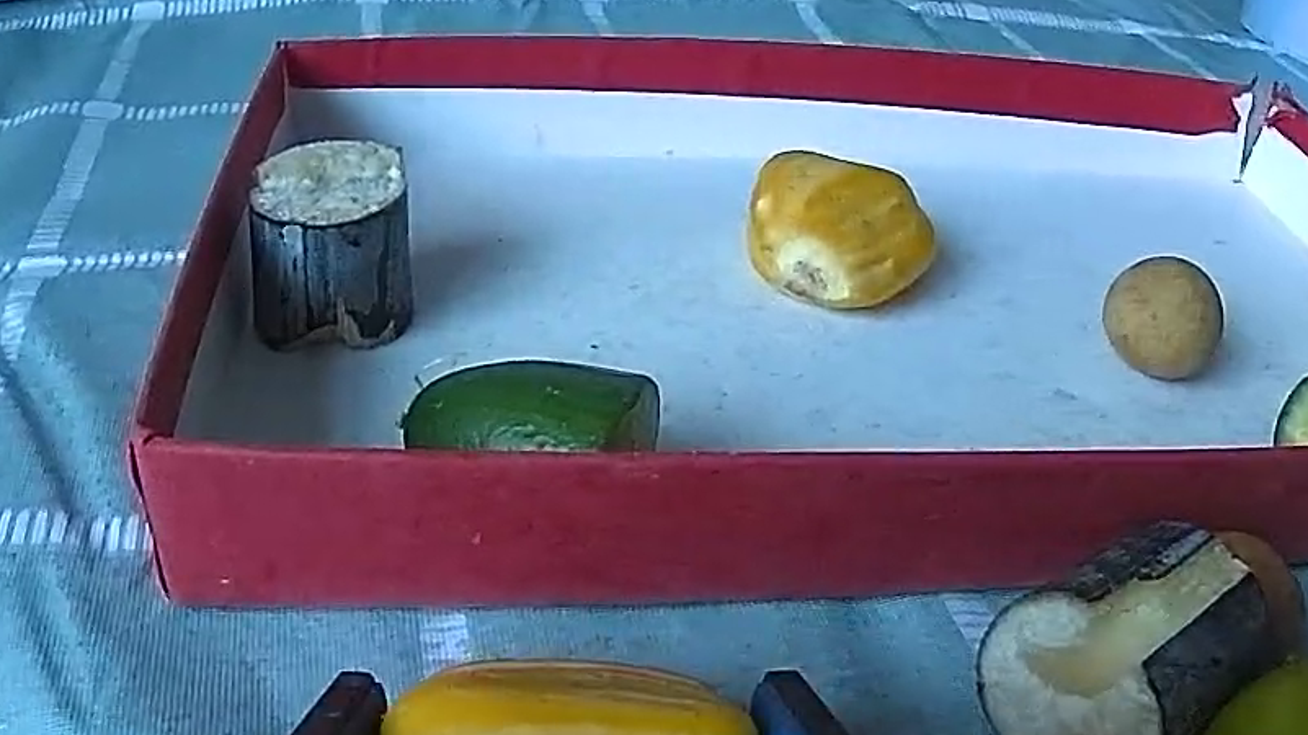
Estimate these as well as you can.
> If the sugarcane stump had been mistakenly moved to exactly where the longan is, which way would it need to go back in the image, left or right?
left
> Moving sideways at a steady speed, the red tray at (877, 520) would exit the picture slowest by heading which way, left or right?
left
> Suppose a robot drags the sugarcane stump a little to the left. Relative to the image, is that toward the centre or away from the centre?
away from the centre
